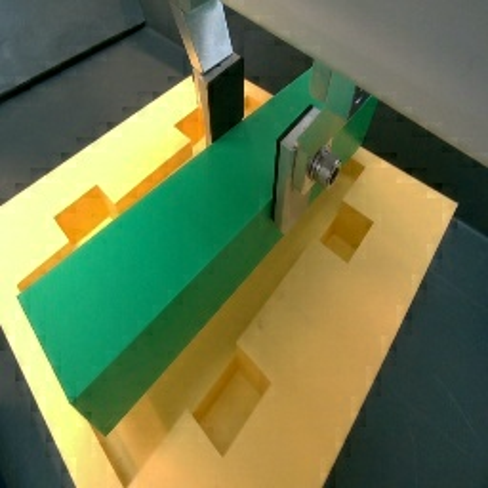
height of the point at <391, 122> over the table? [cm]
It's 3.8 cm up.
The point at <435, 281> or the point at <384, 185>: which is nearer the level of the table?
The point at <435, 281> is lower.
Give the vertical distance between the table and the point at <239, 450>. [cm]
It's 5.4 cm up.
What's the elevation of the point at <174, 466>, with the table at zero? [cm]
It's 5.3 cm up.
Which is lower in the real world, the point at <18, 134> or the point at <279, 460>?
It's the point at <18, 134>.
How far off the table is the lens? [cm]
The camera is at 19.2 cm.
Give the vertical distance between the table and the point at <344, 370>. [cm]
Its height is 5.4 cm.
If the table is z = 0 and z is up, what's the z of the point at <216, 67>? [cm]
It's 12.8 cm up.
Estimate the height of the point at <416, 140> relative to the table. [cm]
It's 3.6 cm up.
